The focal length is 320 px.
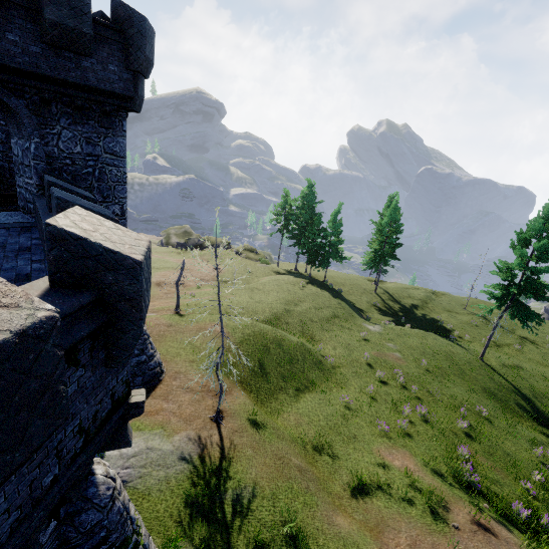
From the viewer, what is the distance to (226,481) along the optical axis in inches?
462

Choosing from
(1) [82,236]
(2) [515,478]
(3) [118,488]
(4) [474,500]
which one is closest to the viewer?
(1) [82,236]

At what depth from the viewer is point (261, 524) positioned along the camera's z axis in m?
10.7

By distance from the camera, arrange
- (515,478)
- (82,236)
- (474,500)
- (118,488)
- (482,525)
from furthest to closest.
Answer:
(515,478)
(474,500)
(482,525)
(118,488)
(82,236)

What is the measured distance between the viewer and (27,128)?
1042cm

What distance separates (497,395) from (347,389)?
43.7 ft

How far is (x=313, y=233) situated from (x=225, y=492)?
1391 inches

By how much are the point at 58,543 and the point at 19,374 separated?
5128 millimetres

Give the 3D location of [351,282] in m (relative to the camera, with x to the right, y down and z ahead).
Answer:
(11.57, 1.21, 48.74)

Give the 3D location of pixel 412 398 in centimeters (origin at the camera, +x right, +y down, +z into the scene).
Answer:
(894, 812, 2135)

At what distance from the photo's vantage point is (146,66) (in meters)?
12.3

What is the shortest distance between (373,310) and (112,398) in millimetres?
38182

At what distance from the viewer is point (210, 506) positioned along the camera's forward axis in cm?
1081

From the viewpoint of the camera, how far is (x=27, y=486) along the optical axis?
394 cm

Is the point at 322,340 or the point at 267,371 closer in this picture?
the point at 267,371

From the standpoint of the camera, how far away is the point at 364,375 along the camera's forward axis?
900 inches

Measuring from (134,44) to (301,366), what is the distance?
19.0 metres

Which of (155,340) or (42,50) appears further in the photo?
(155,340)

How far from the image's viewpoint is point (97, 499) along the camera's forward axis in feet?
19.9

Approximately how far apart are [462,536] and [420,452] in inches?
174

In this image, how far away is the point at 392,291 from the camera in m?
47.2

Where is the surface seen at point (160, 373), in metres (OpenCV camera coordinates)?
(-5.82, 5.04, 16.21)
